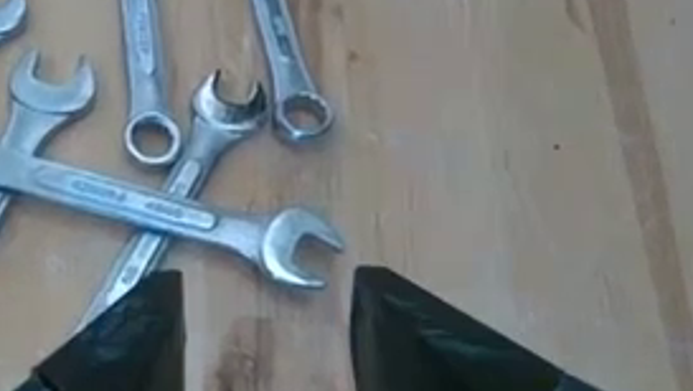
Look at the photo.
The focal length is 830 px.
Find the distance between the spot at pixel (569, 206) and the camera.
10.3 inches
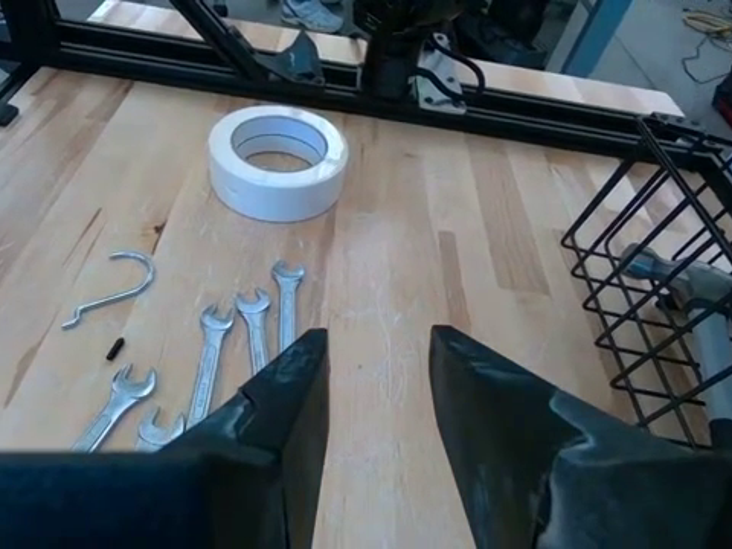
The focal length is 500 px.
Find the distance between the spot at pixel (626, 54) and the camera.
105.3 inches
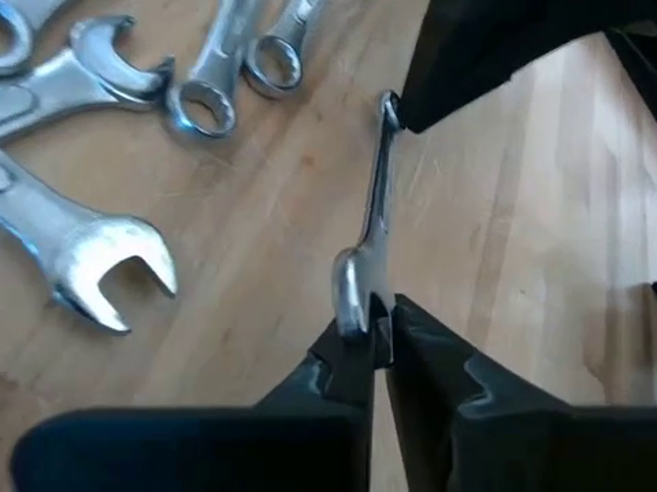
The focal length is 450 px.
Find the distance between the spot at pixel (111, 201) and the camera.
3.6 inches
